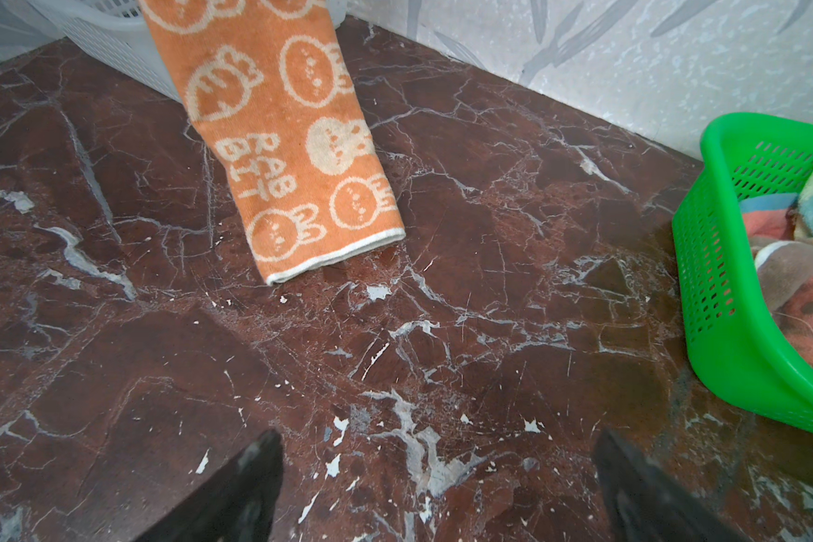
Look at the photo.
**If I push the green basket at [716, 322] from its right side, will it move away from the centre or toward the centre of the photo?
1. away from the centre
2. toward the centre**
2

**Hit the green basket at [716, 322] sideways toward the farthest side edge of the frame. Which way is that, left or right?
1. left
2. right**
1

